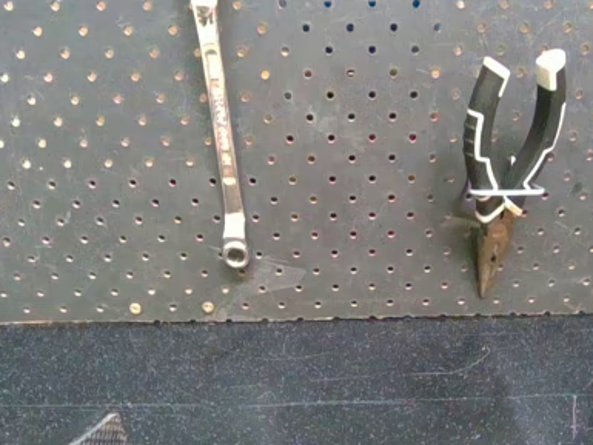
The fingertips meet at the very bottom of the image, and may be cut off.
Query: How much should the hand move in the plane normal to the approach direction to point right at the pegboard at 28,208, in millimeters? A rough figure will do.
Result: left 233mm and down 45mm
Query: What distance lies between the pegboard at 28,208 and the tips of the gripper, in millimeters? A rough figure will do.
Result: approximately 326mm
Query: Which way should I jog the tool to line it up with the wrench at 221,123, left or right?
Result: left
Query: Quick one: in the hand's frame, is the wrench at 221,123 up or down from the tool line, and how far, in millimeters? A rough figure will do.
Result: up 11mm
